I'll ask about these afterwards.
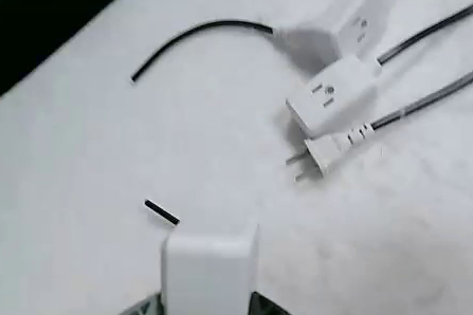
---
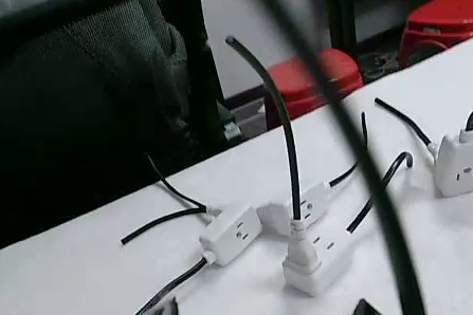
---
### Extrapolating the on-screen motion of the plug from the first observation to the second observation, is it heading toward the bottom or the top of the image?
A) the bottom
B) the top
A

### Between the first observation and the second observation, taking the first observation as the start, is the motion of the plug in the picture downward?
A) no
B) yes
B

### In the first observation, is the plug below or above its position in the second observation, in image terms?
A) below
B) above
B

